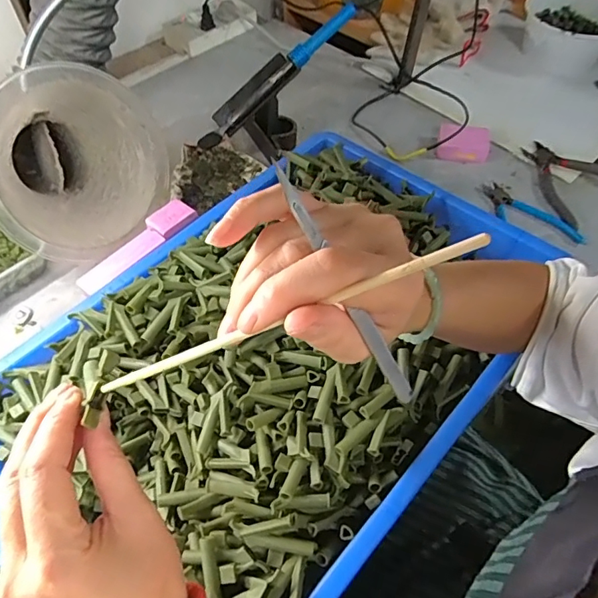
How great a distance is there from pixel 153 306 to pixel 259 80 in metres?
0.46

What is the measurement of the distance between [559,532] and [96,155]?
0.68m

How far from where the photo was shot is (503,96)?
88.1cm

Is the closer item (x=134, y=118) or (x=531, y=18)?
(x=134, y=118)

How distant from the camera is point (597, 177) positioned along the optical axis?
0.70m

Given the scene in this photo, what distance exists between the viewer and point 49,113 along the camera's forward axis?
0.61 metres

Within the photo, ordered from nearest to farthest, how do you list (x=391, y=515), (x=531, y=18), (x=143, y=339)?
1. (x=391, y=515)
2. (x=143, y=339)
3. (x=531, y=18)

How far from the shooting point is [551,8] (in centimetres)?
87.9

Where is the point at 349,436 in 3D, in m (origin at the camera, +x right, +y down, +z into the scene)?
(0.041, 0.114, 0.378)

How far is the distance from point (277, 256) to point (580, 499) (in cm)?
26.1

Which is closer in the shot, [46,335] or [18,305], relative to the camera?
[46,335]

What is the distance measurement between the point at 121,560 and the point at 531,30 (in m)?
1.01

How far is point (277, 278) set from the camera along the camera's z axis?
0.19 m

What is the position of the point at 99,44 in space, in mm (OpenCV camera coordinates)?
(-288, -367, 702)

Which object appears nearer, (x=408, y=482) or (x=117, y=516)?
(x=117, y=516)

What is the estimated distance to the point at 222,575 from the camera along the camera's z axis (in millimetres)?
331

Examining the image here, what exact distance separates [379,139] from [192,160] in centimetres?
30.2

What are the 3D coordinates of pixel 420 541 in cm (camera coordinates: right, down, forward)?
(14.3, 28.5, 52.9)

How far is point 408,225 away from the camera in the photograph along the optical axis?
21.90 inches

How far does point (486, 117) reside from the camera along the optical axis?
2.945 feet

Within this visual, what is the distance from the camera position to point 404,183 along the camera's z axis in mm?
604

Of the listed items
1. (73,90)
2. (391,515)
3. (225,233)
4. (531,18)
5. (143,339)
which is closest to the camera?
(225,233)

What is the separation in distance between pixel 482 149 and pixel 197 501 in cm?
64.4
